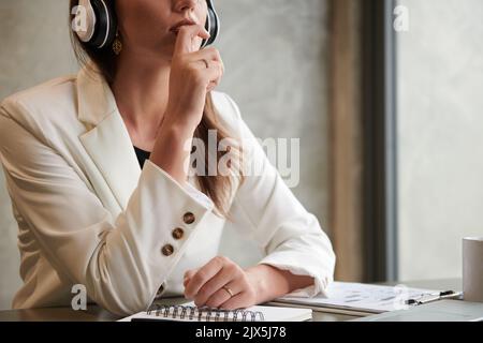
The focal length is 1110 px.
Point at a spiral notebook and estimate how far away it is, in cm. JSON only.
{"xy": [220, 314], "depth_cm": 136.3}
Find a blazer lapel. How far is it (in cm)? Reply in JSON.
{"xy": [106, 135], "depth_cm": 160.3}
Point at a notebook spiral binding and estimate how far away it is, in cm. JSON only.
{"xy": [204, 313], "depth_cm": 136.6}
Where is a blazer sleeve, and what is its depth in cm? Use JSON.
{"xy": [279, 219], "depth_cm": 175.9}
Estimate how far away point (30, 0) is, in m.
2.16
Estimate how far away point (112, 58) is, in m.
1.73
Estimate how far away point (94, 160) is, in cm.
158.4
